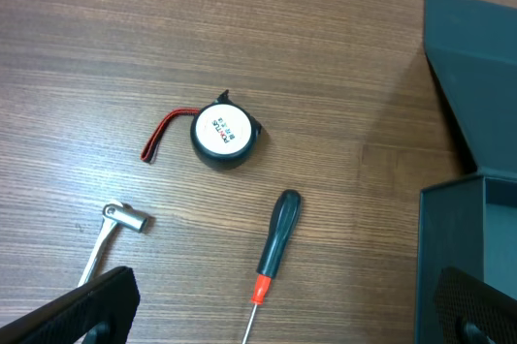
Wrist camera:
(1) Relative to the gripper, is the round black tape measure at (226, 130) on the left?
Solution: yes
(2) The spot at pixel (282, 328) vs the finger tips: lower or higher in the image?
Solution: lower
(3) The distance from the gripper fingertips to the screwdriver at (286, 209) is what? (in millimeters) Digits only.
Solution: 173
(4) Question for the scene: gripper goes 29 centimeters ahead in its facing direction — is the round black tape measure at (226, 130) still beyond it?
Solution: no
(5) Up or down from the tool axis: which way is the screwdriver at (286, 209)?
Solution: down
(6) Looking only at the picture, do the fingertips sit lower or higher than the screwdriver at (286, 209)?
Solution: lower
